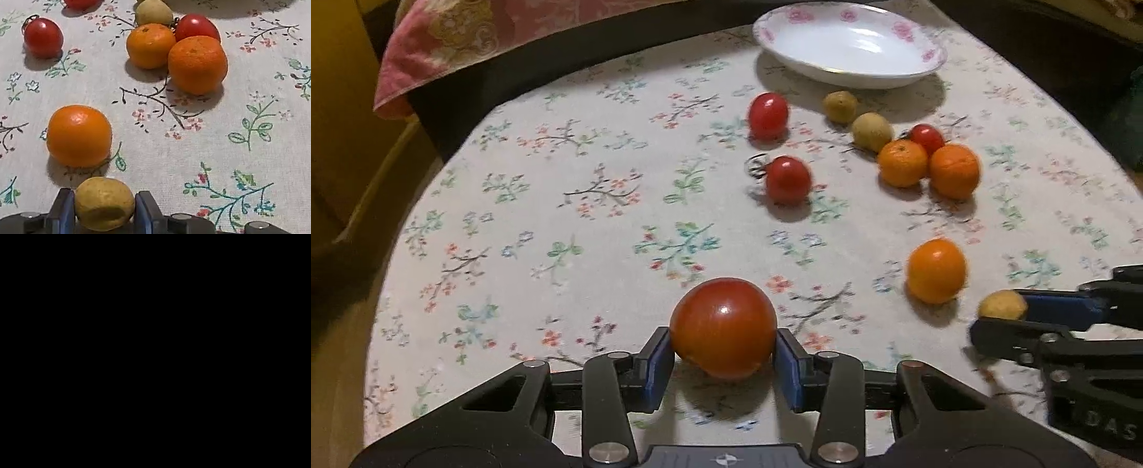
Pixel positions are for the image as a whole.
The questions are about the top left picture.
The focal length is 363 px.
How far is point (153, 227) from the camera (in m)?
0.106
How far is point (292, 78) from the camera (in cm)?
21.6
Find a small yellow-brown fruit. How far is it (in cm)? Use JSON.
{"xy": [105, 204], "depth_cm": 14.0}
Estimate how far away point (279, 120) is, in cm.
19.5
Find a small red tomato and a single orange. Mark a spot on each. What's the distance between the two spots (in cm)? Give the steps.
Small red tomato: at (197, 28), depth: about 22.5 cm
Single orange: at (79, 135), depth: about 18.0 cm
Offset across the image: about 9.9 cm
Depth offset = 22.5 - 18.0 = 4.5 cm
Total distance = sqrt(offset across the image^2 + depth offset^2) = sqrt(9.9^2 + 4.5^2) = 10.9 cm
